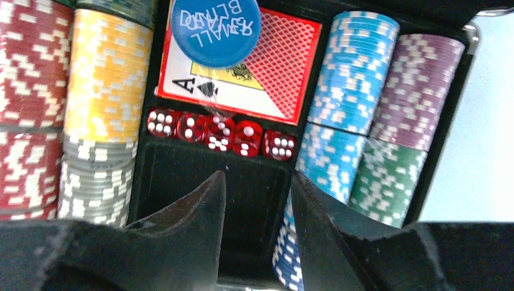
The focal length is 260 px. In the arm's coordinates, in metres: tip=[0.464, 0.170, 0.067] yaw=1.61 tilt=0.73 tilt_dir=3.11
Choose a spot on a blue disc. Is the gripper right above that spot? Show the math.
Blue disc: at (214, 24)
Going straight down, the gripper lands at: (255, 163)
Offset right in the image: about -0.024 m
Offset up in the image: about 0.085 m
Image right, in the arm's axes = (cos(yaw), sin(yaw)) = (cos(1.61), sin(1.61)) = (-0.039, 0.999)
Image up, in the arm's axes = (-sin(yaw), cos(yaw)) = (-0.999, -0.039)
Move = offset right * image right + offset up * image up = -0.024 * (-0.039, 0.999) + 0.085 * (-0.999, -0.039) = (-0.084, -0.027) m
Target = tip + move = (0.464, 0.170) + (-0.084, -0.027) = (0.380, 0.143) m
Distance to move = sqrt((-0.084)^2 + (-0.027)^2) = 0.088 m
Lined up (within 0.02 m)? 0.088 >= 0.02, so no
